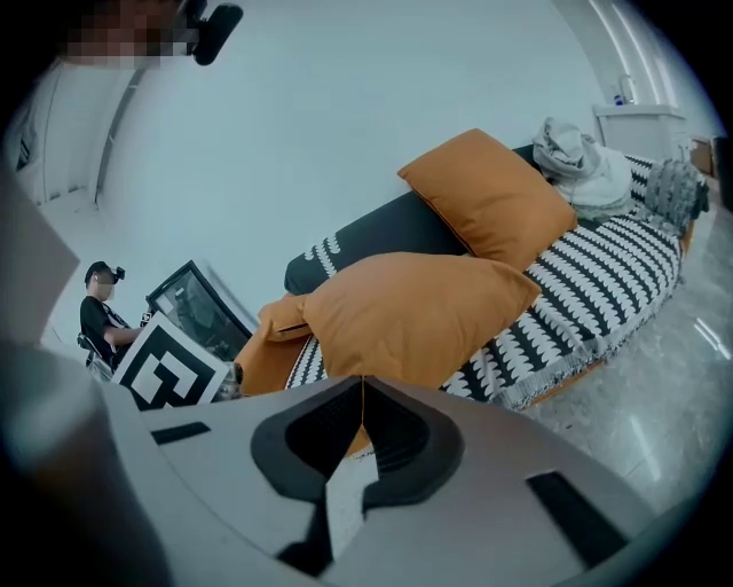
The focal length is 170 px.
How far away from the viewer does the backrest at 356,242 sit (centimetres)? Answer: 70.8 cm or so.
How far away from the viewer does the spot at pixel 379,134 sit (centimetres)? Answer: 55.3 cm or so.
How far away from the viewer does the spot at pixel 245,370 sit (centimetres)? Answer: 46.4 cm or so.
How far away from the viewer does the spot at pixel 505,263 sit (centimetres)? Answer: 37.9 cm or so.
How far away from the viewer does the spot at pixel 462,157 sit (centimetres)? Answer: 44.2 cm or so.
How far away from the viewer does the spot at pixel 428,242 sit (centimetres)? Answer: 66.2 cm or so.
